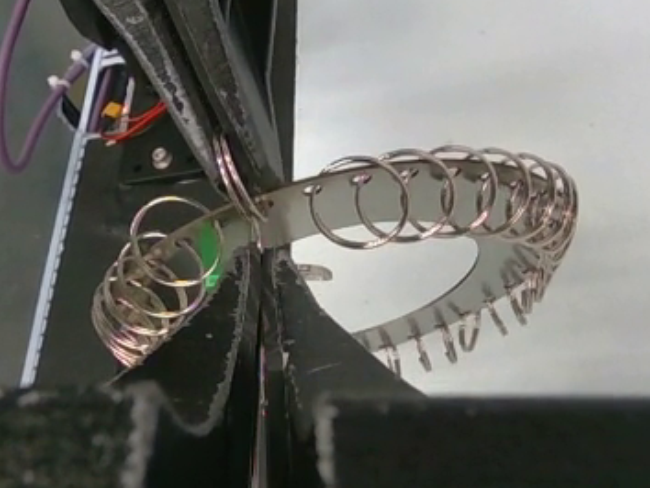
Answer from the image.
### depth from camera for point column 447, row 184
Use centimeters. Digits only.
16.5

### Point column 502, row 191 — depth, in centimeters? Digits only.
17.0

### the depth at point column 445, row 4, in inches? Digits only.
18.6

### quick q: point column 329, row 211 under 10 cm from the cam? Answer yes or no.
No

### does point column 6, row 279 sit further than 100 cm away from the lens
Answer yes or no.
No

